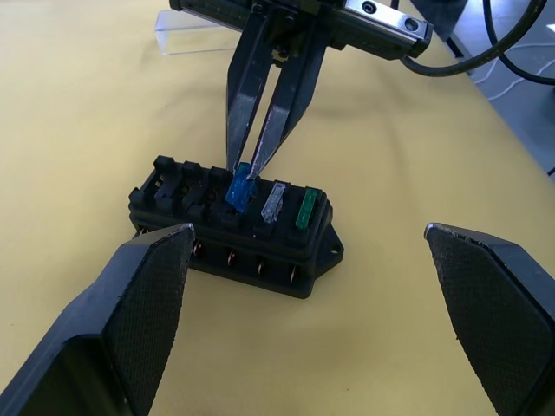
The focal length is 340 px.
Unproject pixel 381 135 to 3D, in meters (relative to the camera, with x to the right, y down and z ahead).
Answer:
(0.072, -0.049, 0.238)

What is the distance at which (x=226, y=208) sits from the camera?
16.1 cm

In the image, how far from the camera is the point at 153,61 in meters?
0.303

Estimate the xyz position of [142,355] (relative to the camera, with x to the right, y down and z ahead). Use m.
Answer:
(-0.028, 0.031, 0.069)

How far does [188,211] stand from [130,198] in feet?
0.106

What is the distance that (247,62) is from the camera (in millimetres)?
148

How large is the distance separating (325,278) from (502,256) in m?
0.111

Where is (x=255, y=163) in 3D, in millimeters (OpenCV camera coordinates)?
(-11, -21, 164)

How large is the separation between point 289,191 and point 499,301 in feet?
0.346

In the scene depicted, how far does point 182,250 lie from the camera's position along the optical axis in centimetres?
9.6

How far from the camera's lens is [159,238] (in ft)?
0.271

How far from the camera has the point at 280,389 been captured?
0.468ft

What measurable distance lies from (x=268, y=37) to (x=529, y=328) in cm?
13.7

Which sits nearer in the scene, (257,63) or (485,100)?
(257,63)

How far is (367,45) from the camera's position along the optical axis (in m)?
0.158

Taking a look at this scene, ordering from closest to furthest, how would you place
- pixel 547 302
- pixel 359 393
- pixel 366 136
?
pixel 547 302 → pixel 359 393 → pixel 366 136

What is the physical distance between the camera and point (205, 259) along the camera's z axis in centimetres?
17.0

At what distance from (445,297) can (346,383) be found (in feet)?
0.232

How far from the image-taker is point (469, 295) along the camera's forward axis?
3.21 inches

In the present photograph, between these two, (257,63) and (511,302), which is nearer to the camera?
(511,302)

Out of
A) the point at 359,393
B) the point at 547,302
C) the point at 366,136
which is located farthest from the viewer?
the point at 366,136

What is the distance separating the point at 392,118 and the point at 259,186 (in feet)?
0.440
